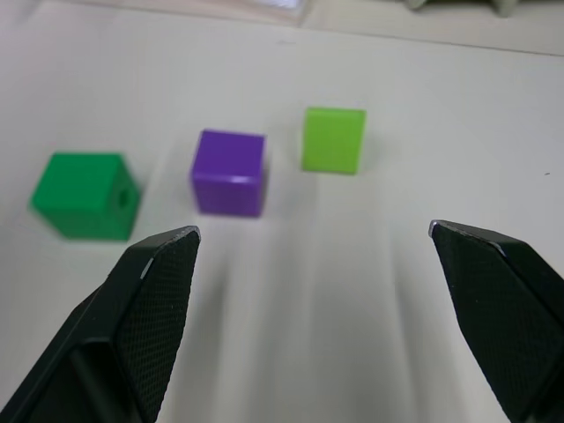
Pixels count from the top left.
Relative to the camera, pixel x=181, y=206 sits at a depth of 170 millimeters.
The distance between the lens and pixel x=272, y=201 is 177 millimeters.
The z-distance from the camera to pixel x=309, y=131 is 169 millimeters.
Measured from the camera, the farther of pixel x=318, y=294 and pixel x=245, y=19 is pixel x=245, y=19.
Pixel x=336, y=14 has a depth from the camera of 292 millimeters.
